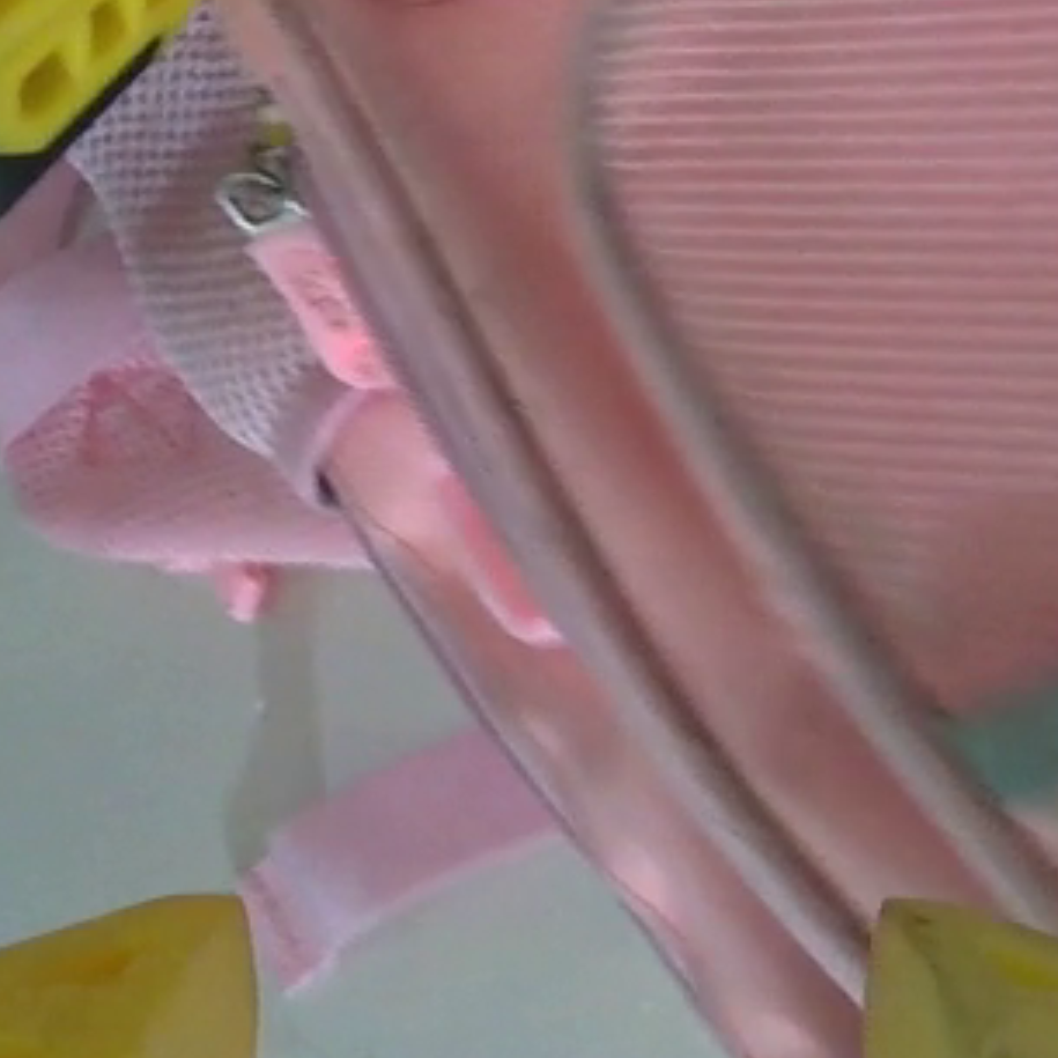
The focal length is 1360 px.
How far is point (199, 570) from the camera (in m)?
0.294
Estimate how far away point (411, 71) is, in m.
0.156
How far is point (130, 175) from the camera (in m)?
0.206
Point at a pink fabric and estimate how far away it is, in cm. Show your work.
Pixel: (452, 809)
Edges: (347, 786), (416, 902)
Apparent size = √((416 − 347)² + (902 − 786)²) = 135 px
Real size ≈ 2.7 cm
Distance = focal length × real size / apparent size = 1360 × 2.7 / 135 = 27.2 cm
